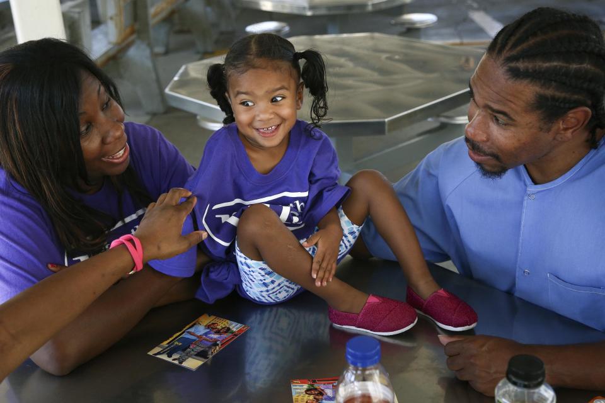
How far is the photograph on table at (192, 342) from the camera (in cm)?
157.8
